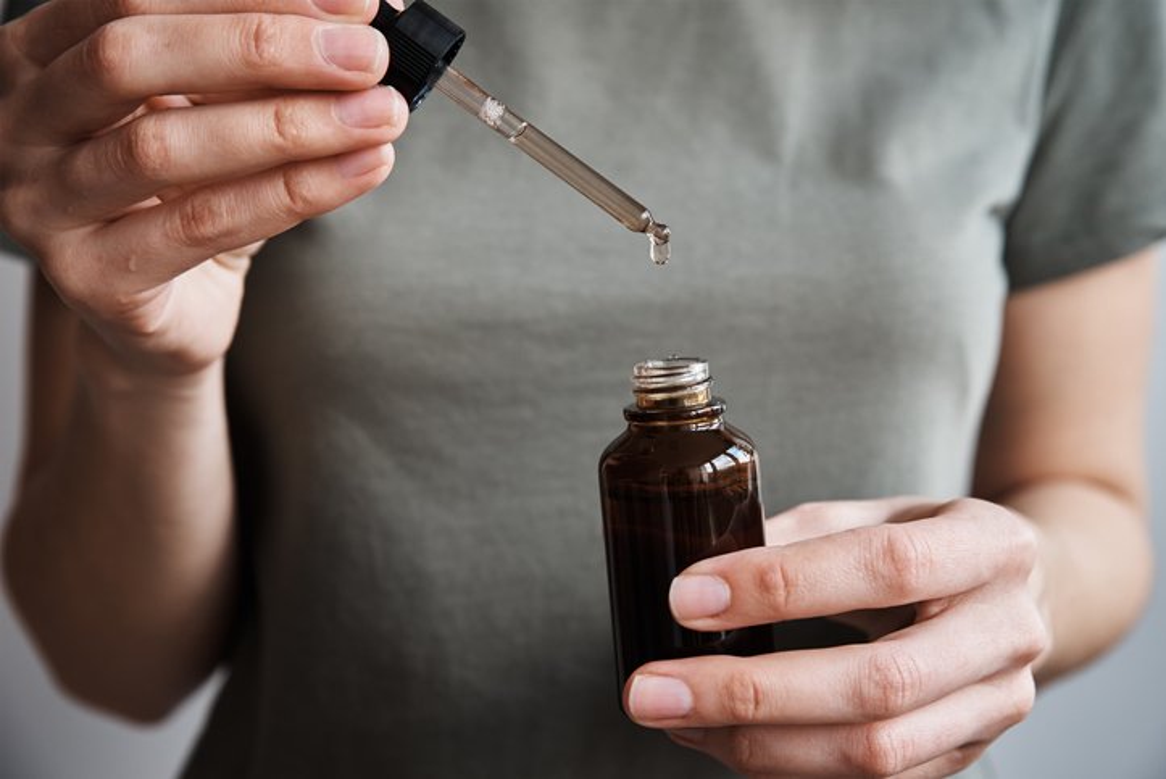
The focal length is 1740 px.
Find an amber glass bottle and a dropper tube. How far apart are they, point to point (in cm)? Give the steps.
Amber glass bottle: pixel (674, 510), depth ≈ 40.8 cm
Dropper tube: pixel (557, 160), depth ≈ 42.0 cm
Difference in the image plane ≈ 8.8 cm
Depth difference = 42.0 − 40.8 = 1.2 cm
Distance = √(difference in the image plane² + depth difference²) = √(8.8² + 1.2²) = 8.9 cm
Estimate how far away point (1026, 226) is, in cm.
55.9
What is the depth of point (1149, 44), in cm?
54.9
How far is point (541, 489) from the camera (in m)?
0.513
